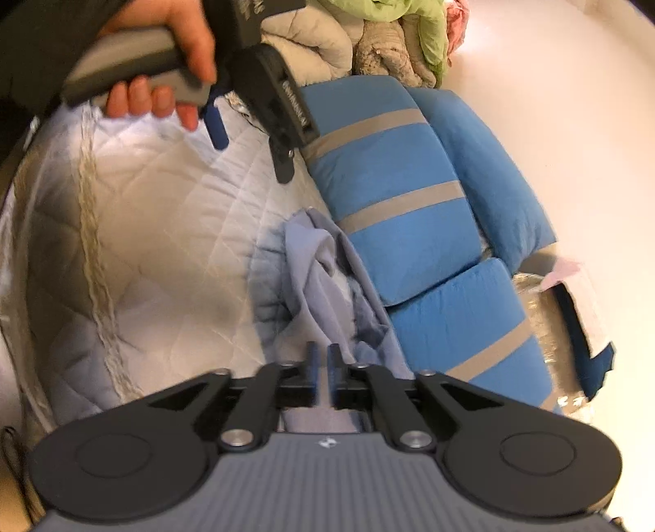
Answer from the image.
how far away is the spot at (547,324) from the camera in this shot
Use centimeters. 65.5 cm
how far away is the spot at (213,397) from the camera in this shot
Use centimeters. 7.1 cm
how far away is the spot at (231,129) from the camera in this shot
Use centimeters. 40.6 cm
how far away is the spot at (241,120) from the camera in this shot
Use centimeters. 46.0 cm
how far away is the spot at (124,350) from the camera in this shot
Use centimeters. 14.0 cm
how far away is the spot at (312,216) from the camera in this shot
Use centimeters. 53.3 cm
